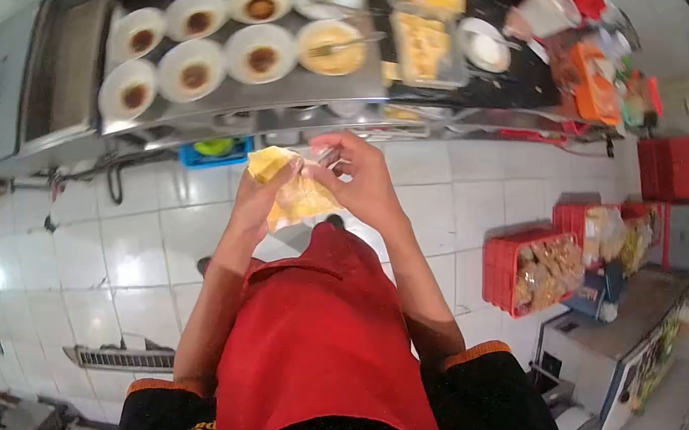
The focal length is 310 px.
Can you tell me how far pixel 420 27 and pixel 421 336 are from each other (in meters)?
0.74

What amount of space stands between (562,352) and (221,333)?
234.8cm

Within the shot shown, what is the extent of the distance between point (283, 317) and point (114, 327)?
5.329 ft

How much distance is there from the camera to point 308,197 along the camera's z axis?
17.01 inches

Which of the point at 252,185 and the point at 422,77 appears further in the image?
the point at 422,77

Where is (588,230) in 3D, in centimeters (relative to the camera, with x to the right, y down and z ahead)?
(165.6, 7.6, 162.4)

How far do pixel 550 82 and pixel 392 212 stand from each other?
0.93 meters

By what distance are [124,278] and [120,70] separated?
124.5 centimetres

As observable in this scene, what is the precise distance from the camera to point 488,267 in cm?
172.2

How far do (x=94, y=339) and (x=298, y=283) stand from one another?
1729 millimetres

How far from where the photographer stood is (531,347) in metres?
2.06

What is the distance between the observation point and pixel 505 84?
828mm

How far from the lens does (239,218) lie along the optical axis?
0.40 m

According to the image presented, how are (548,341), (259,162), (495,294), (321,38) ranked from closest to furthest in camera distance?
1. (259,162)
2. (321,38)
3. (495,294)
4. (548,341)

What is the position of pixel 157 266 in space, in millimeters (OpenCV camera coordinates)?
(-985, 272, 1429)

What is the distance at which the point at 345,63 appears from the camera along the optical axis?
0.68 metres

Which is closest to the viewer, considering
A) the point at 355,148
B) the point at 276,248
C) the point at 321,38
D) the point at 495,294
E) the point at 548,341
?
the point at 355,148

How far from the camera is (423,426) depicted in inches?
8.46

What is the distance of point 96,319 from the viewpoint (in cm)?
130.8

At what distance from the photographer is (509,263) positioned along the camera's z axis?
5.060ft

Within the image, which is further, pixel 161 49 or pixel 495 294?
pixel 495 294

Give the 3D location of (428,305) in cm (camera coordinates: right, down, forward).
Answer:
(11.9, 12.4, 41.1)

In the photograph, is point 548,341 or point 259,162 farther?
point 548,341
